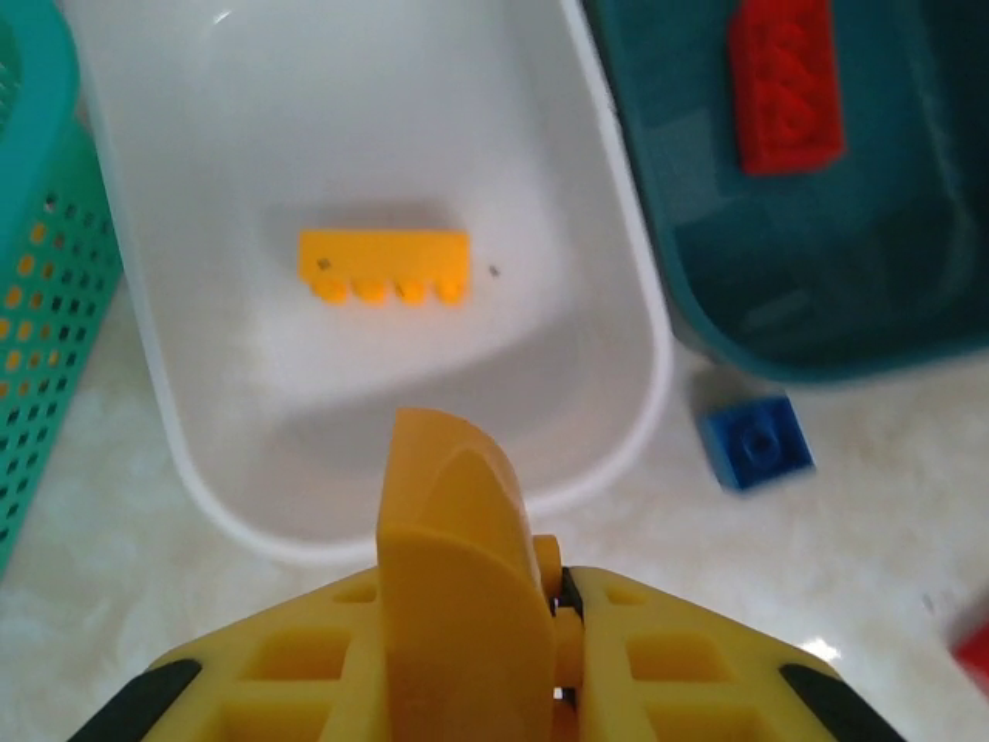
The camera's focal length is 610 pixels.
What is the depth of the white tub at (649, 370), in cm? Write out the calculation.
Real size ≈ 16.3 cm
Edge pixels: (134, 301), (633, 184)
Apparent size = √((633 − 134)² + (301 − 184)²) = 513 px
Distance = focal length × real size ÷ apparent size = 610 × 16.3 ÷ 513 = 19.4 cm
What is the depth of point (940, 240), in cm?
25.5
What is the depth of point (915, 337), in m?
0.252
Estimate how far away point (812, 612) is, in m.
0.253
